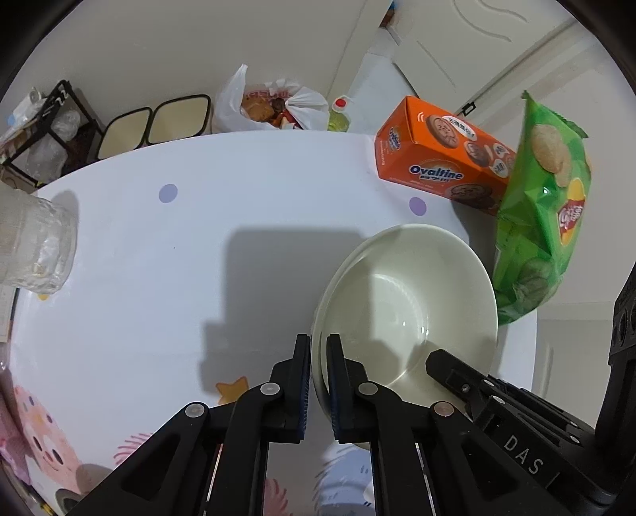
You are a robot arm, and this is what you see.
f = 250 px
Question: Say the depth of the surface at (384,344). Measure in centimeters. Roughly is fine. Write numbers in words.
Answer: fifteen centimetres

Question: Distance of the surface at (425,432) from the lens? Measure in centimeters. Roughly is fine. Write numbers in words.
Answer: six centimetres

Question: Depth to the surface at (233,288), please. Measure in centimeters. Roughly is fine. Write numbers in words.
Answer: fifteen centimetres

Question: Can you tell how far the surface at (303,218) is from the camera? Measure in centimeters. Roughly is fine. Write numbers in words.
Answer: sixteen centimetres

